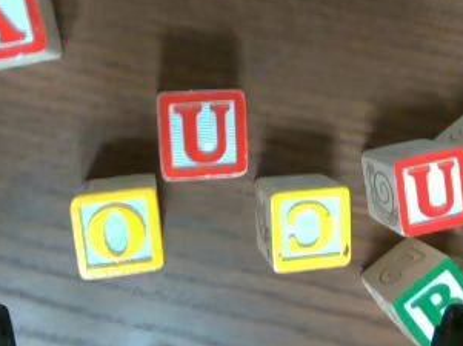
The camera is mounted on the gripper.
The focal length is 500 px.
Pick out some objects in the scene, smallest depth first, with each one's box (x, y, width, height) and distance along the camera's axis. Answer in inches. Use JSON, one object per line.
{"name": "wooden letter block", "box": [71, 174, 94, 106], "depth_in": 6.8}
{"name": "wooden letter block", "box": [157, 89, 91, 92], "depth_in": 6.9}
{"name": "wooden letter block", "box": [255, 174, 96, 100], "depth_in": 7.3}

